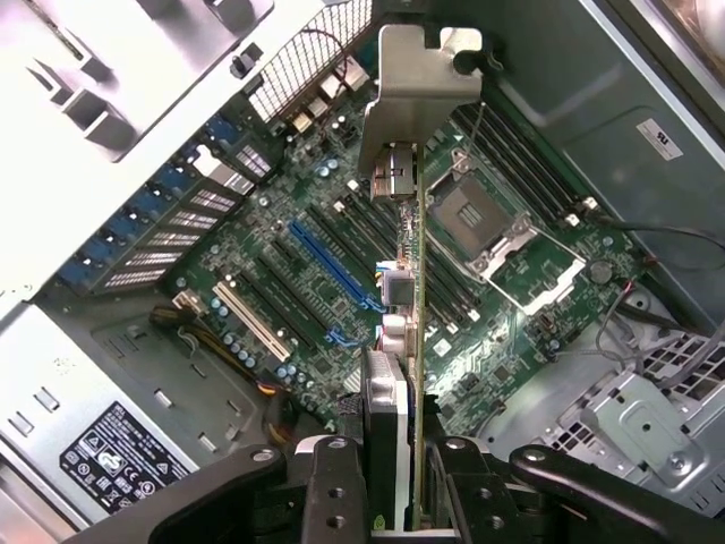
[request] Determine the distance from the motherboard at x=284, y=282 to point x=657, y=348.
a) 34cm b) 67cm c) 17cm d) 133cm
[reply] a
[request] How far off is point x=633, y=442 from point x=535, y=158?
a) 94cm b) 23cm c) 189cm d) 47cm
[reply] b
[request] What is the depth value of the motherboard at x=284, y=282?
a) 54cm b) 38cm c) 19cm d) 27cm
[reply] b
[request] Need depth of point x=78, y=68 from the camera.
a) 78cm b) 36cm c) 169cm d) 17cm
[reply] b
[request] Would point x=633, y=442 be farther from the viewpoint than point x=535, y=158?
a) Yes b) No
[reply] b
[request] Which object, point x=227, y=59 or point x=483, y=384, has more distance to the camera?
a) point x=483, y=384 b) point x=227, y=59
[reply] a
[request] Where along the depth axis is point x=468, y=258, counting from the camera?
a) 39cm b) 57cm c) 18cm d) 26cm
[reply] a
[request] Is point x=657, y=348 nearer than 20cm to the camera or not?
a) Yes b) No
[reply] b
